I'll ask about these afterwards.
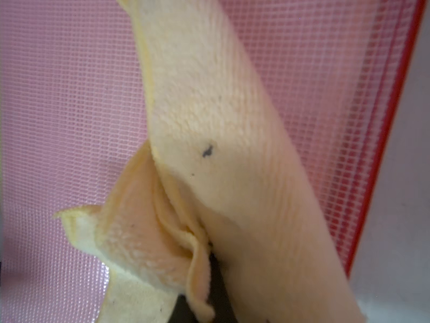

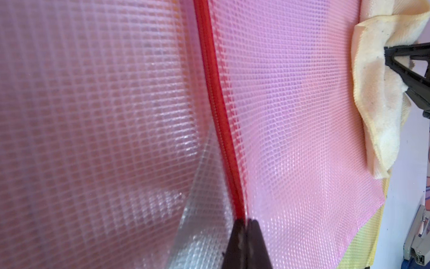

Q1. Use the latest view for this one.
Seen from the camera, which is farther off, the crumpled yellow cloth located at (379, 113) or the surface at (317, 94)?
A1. The crumpled yellow cloth located at (379, 113).

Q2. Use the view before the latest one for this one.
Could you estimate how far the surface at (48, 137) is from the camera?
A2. 127 mm.

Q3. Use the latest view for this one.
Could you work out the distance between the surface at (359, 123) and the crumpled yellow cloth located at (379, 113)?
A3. 20 mm.

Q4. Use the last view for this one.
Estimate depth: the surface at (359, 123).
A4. 187 mm.

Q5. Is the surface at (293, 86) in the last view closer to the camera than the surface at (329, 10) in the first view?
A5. No.

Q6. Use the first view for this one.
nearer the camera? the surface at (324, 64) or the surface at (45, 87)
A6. The surface at (324, 64).

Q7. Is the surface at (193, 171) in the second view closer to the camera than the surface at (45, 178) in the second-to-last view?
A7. Yes.

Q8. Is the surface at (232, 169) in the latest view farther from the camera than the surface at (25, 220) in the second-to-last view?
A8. No.

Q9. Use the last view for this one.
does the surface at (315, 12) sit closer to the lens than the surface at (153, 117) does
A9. No.

